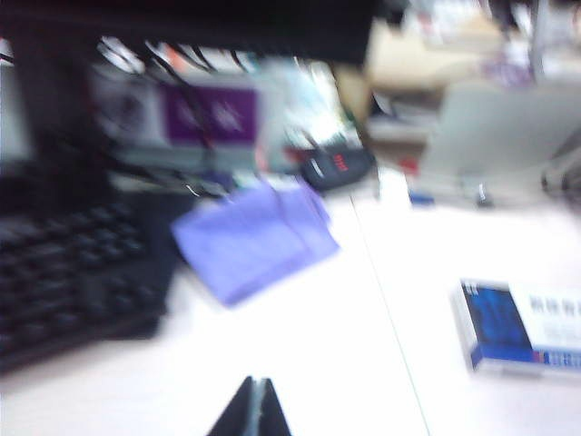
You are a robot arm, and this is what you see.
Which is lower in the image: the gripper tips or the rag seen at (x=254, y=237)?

the gripper tips

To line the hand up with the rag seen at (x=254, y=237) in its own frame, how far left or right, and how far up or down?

left 0.044 m / down 0.166 m

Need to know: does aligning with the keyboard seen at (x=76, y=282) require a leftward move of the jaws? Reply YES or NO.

YES

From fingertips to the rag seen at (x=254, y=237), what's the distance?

0.377 m

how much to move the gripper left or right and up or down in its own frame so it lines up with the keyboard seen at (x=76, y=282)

left 0.192 m / down 0.151 m

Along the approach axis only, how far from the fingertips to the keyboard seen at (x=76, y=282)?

0.231 m

